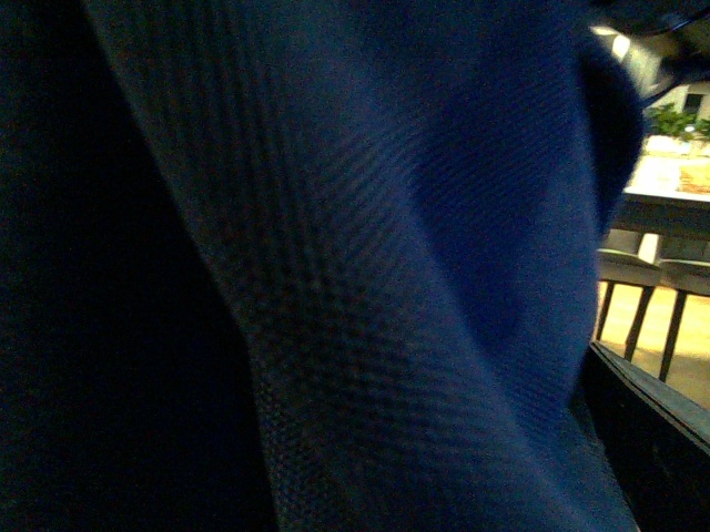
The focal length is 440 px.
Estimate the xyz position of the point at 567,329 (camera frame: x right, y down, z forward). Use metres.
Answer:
(0.039, 0.011, 0.081)

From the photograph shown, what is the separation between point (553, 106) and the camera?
0.078 m

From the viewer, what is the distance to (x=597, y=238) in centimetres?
8.9

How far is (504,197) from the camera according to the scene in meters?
0.076

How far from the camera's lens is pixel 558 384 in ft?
0.254

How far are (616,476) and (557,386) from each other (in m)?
0.024

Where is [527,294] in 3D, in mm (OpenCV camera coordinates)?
(31, 4, 79)

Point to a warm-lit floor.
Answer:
(692, 370)

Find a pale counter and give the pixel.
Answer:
(666,176)

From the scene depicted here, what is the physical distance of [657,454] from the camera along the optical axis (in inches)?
2.90

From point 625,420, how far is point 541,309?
0.026 metres

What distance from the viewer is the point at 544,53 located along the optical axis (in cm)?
7.6

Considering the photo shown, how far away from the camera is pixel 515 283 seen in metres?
0.078

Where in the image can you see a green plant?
(672, 118)

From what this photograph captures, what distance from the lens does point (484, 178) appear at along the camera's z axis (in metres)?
0.074
